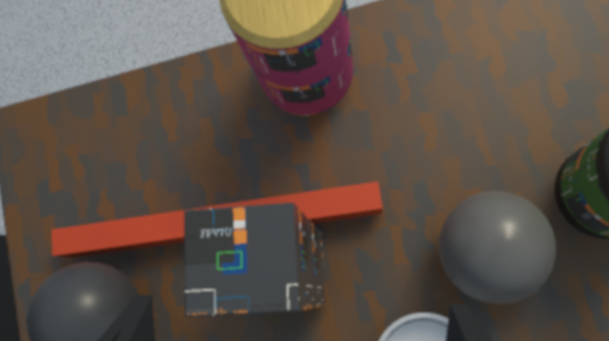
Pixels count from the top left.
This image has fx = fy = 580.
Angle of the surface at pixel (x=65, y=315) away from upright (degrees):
83
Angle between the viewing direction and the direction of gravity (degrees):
14
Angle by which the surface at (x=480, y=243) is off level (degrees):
25
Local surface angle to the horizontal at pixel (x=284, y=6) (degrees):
0
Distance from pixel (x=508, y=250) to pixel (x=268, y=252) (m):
0.14
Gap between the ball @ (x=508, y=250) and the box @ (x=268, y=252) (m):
0.07
